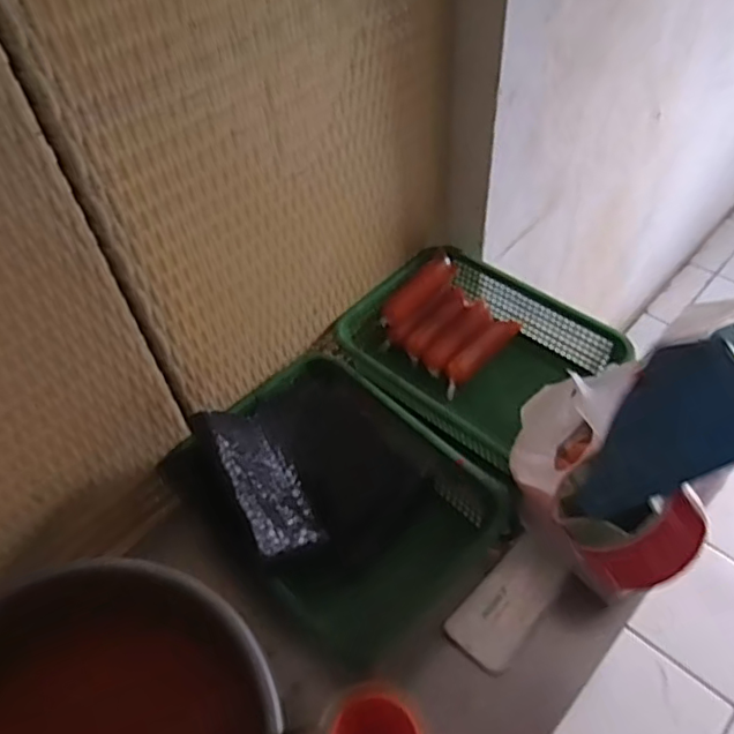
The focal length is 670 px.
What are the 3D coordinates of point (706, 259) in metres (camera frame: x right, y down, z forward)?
(1.137, -0.361, 2.238)

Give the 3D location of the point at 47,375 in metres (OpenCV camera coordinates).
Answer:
(-0.309, 0.008, 0.647)

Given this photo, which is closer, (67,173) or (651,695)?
(67,173)

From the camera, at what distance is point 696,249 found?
2.23 m

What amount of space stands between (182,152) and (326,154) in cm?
18.9

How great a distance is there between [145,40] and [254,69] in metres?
0.11

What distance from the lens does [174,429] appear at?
811 millimetres

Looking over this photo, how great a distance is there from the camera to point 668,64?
4.023ft

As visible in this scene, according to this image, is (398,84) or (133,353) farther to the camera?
(398,84)

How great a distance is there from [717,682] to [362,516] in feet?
3.54

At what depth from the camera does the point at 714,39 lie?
4.482ft

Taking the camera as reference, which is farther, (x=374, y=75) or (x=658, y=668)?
(x=658, y=668)

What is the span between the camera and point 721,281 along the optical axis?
2143mm

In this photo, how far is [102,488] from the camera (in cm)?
77.7

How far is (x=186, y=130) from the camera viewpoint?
623 millimetres

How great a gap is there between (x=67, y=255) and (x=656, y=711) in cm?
142.9

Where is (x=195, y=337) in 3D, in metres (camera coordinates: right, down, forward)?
(-0.195, -0.033, 0.761)

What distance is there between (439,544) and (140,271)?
462 millimetres

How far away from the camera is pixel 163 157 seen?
0.62m

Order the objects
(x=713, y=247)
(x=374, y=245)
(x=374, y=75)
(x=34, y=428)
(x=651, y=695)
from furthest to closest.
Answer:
(x=713, y=247), (x=651, y=695), (x=374, y=245), (x=374, y=75), (x=34, y=428)

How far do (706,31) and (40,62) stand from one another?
129.6cm

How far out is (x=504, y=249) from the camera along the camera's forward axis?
1.07m

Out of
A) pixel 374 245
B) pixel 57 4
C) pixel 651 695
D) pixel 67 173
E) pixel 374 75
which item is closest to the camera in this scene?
pixel 57 4
